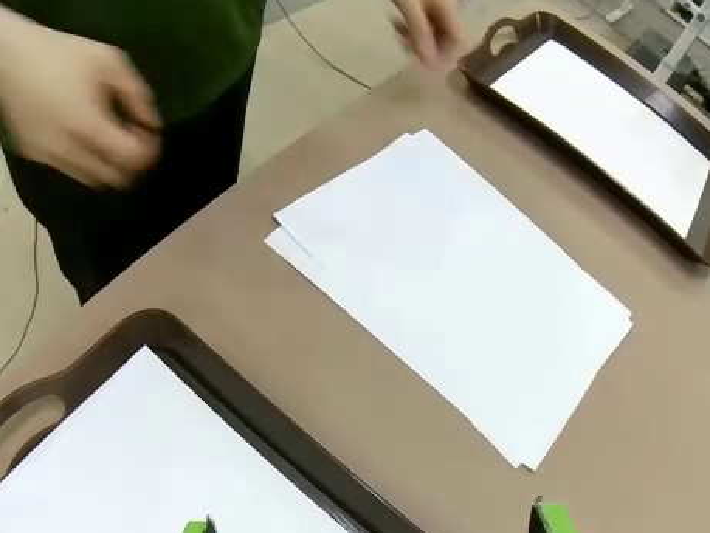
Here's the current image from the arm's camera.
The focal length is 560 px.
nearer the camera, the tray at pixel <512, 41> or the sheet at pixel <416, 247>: the sheet
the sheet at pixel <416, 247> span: 304 mm
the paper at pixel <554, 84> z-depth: 648 mm
